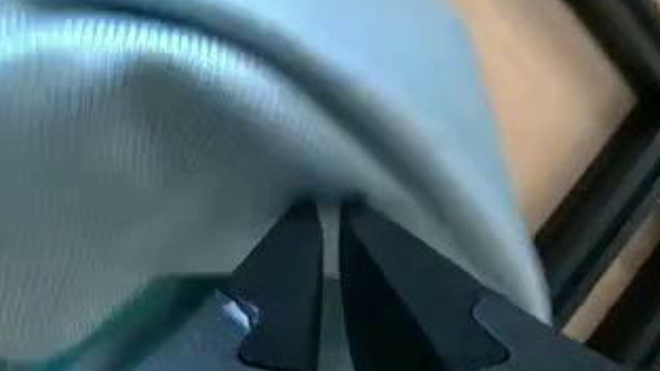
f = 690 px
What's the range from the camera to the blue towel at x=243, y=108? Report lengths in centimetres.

9.8 centimetres

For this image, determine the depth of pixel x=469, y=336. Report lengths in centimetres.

6.8 centimetres

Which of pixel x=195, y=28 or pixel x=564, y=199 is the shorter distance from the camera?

pixel x=195, y=28

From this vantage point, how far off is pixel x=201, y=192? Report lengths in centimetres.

10.8 centimetres

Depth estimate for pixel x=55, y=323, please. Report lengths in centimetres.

11.9 centimetres

